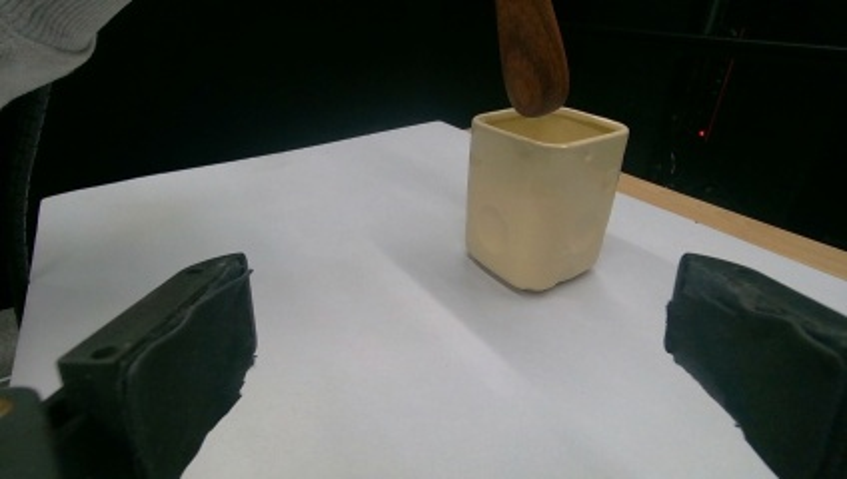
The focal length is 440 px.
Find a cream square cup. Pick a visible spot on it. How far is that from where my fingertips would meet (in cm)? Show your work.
Where the fingertips would meet: pixel (457, 264), depth ≈ 11.2 cm
Cream square cup: pixel (546, 158), depth ≈ 24.8 cm
Forward = object depth - fingertip depth = 24.8 - 11.2 = 13.6 cm
Right of the fingertips ≈ 6.2 cm
Down from the fingertips ≈ -5.3 cm
Total distance = √(forward² + right² + down²) = √(13.6² + 6.2² + (-5.3)²) = 15.9 cm
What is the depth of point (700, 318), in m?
0.080
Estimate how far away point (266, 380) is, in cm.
23.9
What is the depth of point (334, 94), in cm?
75.7
